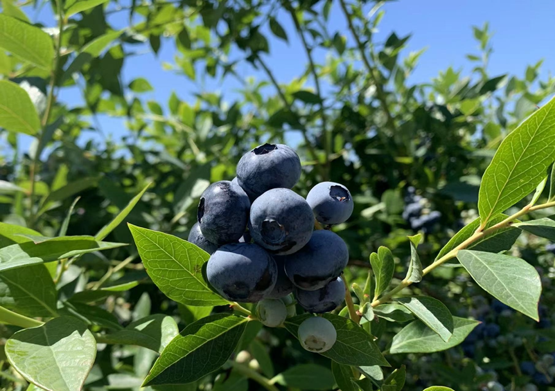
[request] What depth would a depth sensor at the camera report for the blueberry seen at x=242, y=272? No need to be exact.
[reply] 15 cm.
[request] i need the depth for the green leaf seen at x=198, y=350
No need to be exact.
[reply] 16 cm.
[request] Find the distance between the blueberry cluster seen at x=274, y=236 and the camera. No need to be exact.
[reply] 15 cm.
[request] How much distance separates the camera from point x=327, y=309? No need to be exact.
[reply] 16 cm.
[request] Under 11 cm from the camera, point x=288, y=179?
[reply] No.
